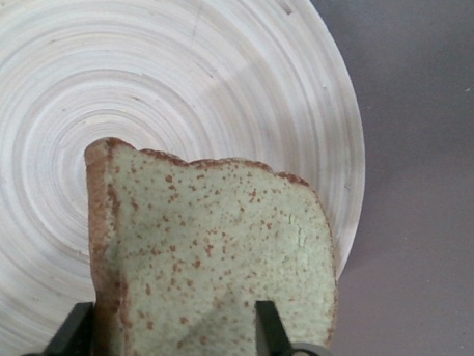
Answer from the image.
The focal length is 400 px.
Along the approach axis only, how far from the fingertips to the plate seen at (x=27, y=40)? Report lengths in cm.

7.4

how far left or right do the fingers have to go to be in line with the plate
Report lengths in cm. Use signs: + is right.

-8.5

you need to point at the plate - up or down in your camera picture?

up

